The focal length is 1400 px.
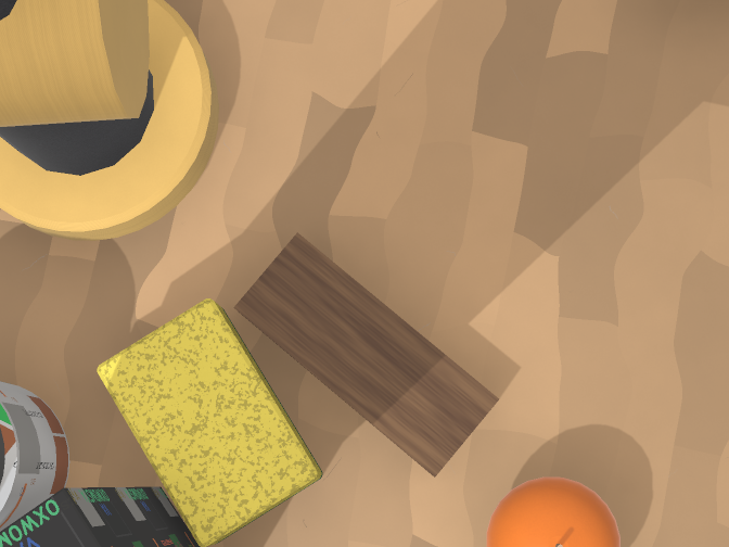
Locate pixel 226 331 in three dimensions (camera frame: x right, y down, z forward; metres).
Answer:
(-0.069, 0.029, 0.696)

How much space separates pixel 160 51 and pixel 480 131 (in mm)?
172

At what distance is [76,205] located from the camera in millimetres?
711

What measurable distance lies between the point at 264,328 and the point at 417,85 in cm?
15.6

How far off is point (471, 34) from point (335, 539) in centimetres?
27.5

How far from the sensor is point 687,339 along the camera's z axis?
0.722 metres

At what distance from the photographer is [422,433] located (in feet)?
2.283

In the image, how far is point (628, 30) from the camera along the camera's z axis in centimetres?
74.7

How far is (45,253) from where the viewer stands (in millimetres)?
744

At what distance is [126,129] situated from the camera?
2.251ft

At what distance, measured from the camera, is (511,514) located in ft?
2.180

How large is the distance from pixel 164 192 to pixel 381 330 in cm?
13.1

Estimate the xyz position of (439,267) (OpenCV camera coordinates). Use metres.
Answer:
(0.039, -0.003, 0.733)

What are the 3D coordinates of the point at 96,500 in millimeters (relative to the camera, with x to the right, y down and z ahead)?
(-109, 92, 566)

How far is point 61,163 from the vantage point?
0.688 meters

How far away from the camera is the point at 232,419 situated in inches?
27.13
